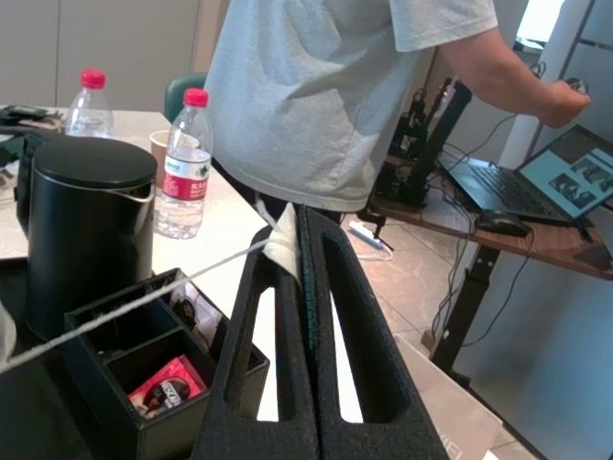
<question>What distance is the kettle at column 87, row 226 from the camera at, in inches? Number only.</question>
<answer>21.1</answer>
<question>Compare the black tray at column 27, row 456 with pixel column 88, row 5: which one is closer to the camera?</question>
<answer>black tray at column 27, row 456</answer>
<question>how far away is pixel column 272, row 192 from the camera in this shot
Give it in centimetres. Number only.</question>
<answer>114.3</answer>
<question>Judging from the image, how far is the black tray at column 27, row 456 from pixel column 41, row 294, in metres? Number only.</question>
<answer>0.170</answer>
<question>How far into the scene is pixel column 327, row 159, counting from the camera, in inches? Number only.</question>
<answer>43.6</answer>
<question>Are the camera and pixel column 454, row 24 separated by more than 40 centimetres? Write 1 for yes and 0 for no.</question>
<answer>1</answer>
